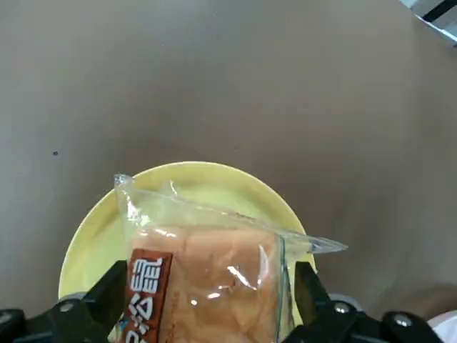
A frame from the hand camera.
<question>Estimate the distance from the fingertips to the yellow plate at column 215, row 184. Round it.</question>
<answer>About 8 cm.</answer>
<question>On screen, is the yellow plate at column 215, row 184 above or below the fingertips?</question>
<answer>Above.</answer>
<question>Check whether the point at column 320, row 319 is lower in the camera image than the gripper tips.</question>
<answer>Yes.</answer>
